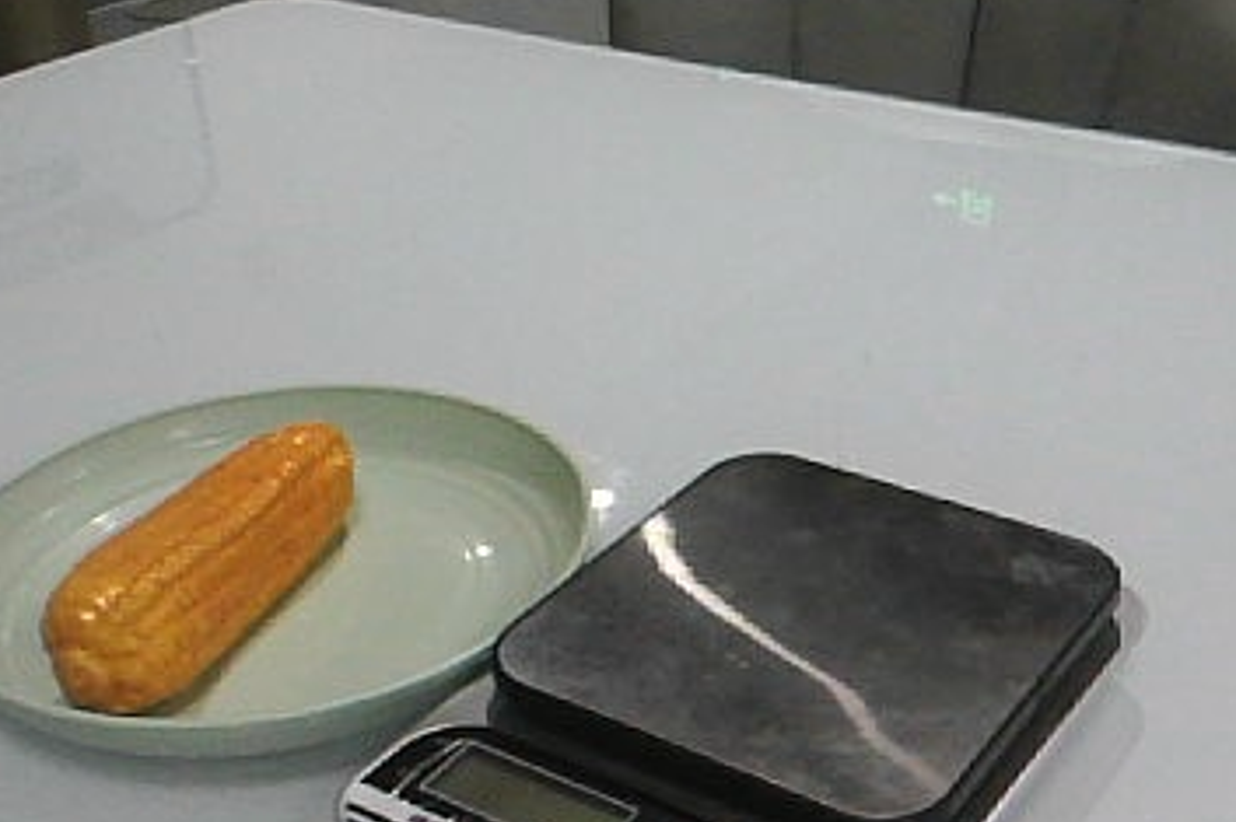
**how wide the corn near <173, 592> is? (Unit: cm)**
About 4.5 cm

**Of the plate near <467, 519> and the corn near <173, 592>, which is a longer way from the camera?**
The plate

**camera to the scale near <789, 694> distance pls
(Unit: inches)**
About 17.4 in

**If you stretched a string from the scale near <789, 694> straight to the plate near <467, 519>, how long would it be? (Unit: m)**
About 0.176 m

